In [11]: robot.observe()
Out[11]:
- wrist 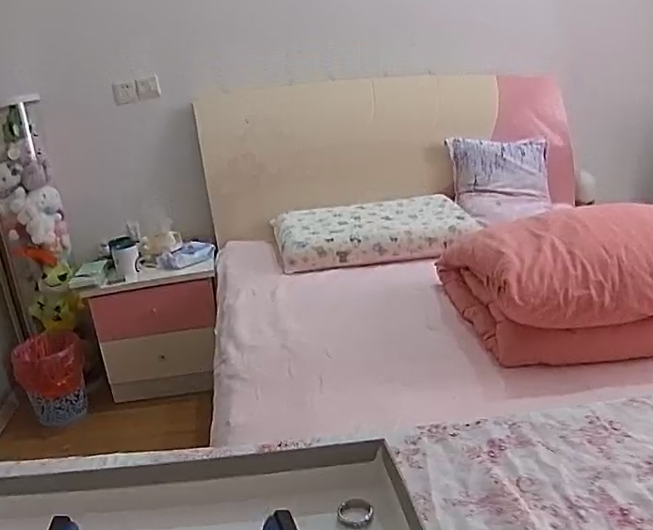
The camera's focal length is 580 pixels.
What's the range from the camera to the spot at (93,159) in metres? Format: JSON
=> {"result_m": 2.11}
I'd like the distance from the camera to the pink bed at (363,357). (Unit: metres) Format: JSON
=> {"result_m": 1.23}
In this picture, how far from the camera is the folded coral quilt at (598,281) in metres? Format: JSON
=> {"result_m": 1.09}
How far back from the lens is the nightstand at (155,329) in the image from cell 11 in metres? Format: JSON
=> {"result_m": 1.93}
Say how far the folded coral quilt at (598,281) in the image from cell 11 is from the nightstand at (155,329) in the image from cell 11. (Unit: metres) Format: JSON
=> {"result_m": 1.43}
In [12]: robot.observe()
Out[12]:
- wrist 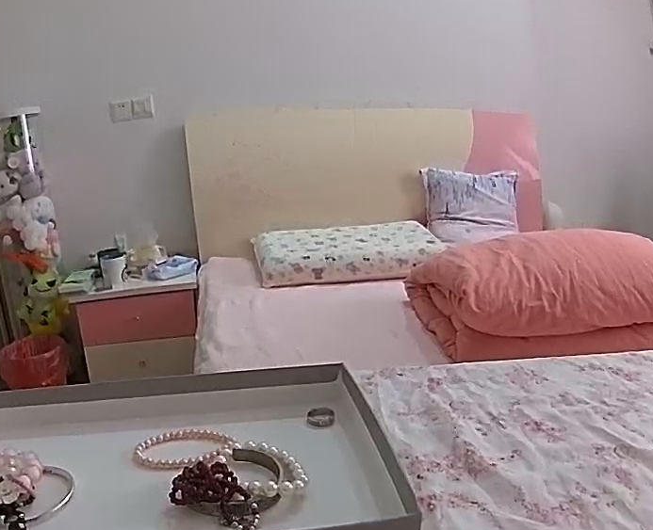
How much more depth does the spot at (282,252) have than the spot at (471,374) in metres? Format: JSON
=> {"result_m": 1.46}
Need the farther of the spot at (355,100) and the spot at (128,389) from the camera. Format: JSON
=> {"result": "spot at (355,100)"}
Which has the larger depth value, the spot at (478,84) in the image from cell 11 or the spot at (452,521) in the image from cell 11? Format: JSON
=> {"result": "spot at (478,84) in the image from cell 11"}
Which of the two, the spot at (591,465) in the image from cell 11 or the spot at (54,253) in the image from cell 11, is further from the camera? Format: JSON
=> {"result": "spot at (54,253) in the image from cell 11"}
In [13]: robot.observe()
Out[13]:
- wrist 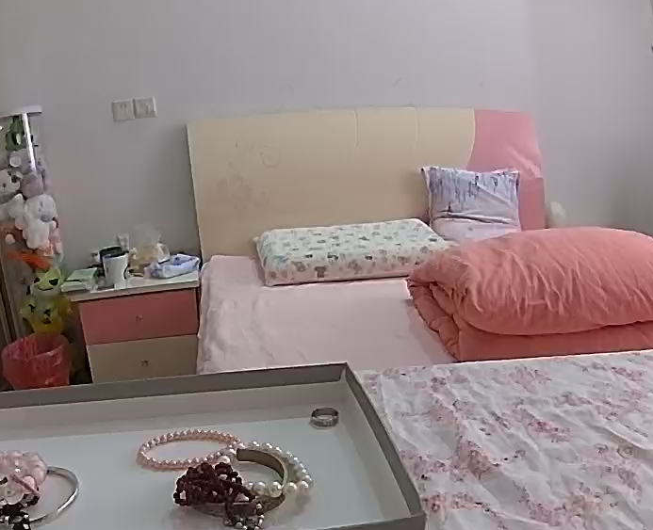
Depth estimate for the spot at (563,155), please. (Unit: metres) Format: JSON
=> {"result_m": 2.56}
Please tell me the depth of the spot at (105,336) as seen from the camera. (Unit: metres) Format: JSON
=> {"result_m": 2.00}
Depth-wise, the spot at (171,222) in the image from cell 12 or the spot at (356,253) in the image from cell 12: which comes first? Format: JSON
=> {"result": "spot at (356,253) in the image from cell 12"}
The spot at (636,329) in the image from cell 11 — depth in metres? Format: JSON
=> {"result_m": 1.10}
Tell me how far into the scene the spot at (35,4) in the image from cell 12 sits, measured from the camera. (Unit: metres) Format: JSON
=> {"result_m": 2.03}
